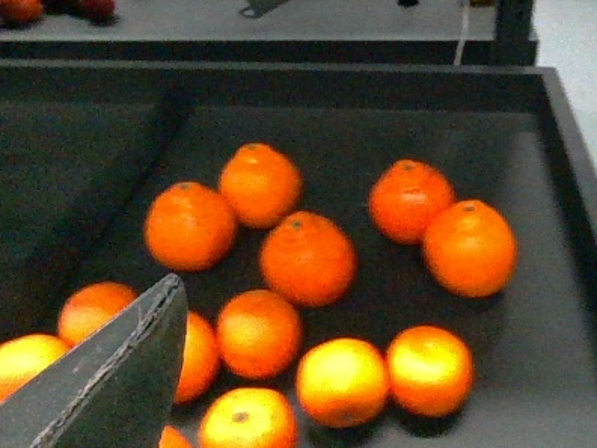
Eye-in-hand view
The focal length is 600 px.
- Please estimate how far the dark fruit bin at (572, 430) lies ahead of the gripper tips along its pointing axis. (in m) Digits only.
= 0.229
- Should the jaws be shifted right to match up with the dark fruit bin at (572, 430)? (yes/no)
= Yes.
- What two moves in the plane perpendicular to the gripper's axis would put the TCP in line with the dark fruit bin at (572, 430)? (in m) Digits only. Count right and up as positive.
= (0.140, -0.346)
